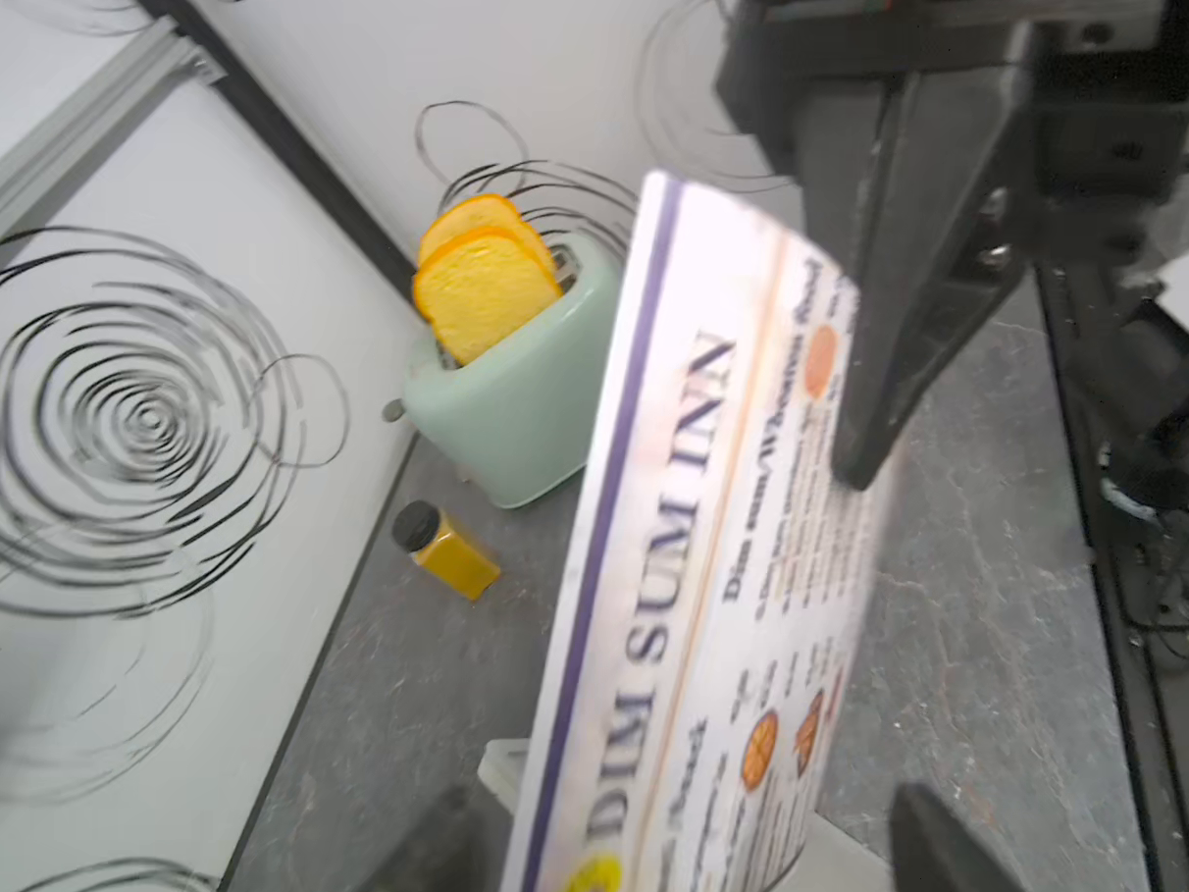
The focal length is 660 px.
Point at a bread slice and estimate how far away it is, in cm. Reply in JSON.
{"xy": [483, 283], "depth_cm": 55.7}
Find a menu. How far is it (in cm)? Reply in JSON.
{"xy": [724, 549], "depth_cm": 12.0}
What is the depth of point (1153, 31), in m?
0.122
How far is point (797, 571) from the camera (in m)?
0.143
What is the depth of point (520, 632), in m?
0.606
